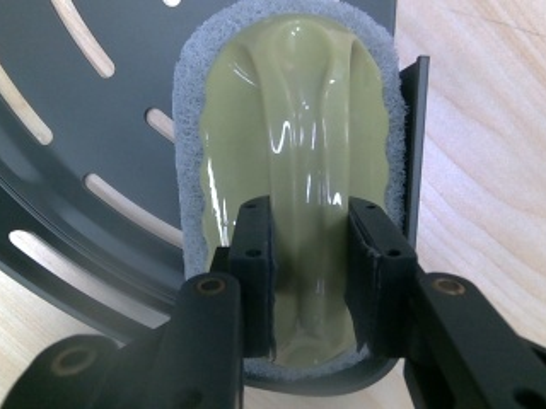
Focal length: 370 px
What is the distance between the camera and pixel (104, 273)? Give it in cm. 17.1
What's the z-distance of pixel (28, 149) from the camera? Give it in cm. 16.2
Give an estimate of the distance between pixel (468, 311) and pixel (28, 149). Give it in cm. 17.7
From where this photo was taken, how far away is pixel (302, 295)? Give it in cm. 9.2
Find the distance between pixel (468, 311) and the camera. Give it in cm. 6.3
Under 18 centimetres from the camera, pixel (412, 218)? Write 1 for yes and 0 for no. 1
